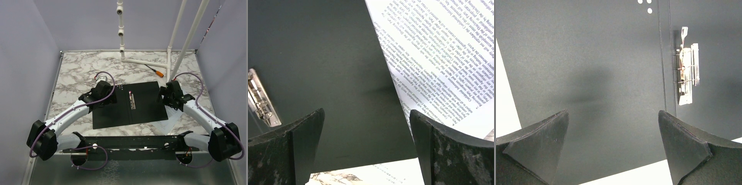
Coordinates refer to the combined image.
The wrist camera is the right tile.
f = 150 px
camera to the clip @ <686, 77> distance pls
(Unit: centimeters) around 27.0 centimeters
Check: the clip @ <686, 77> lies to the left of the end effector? no
